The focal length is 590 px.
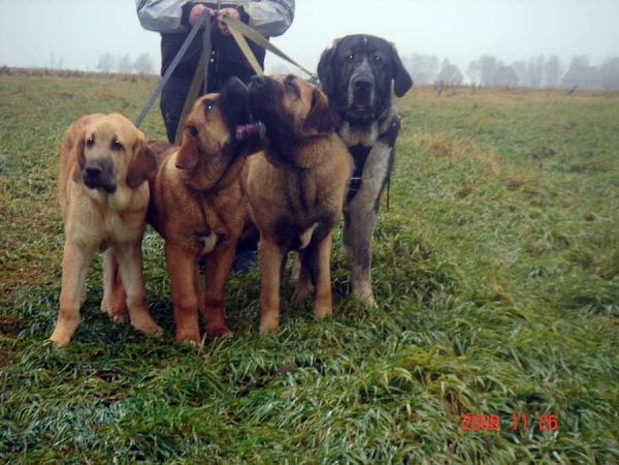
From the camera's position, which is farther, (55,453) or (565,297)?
(565,297)

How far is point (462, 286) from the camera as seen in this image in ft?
14.9

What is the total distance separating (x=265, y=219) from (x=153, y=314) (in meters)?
1.14

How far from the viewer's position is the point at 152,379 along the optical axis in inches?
127

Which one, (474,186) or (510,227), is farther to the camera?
(474,186)

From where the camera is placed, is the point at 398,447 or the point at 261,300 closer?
the point at 398,447

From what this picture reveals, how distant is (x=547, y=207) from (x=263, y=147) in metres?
4.68

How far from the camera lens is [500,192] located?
24.6ft

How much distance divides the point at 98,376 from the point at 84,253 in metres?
0.77

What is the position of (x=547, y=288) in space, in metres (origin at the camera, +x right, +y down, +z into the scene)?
(1.97, 0.47, 4.87)

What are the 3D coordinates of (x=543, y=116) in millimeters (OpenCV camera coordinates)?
(5545, -2754, 13953)

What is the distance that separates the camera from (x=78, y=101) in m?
14.4

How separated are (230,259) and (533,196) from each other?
16.5ft

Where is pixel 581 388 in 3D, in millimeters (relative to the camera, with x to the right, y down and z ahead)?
(1427, 815, 3086)

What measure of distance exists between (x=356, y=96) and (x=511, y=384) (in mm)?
2081

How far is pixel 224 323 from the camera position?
3982 millimetres

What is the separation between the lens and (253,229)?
441 cm

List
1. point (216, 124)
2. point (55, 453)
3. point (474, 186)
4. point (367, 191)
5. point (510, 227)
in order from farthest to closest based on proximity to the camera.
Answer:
point (474, 186), point (510, 227), point (367, 191), point (216, 124), point (55, 453)

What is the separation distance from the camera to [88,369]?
3.31 m

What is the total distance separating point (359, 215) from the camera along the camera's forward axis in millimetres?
4410

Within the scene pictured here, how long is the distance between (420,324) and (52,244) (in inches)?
141

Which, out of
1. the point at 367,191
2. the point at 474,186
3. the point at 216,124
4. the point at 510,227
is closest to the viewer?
the point at 216,124

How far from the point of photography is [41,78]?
1625cm
